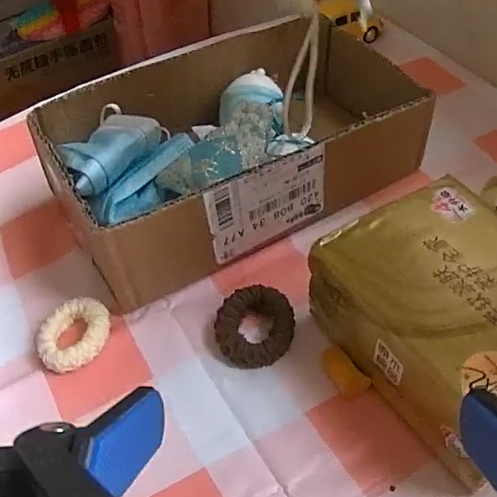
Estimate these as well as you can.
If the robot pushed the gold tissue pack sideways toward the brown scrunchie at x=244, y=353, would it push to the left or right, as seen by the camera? left
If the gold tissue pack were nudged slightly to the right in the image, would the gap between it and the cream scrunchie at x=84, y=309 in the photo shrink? no
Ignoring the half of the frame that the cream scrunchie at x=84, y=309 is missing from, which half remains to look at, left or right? left
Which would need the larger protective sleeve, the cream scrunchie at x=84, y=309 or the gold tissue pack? the gold tissue pack
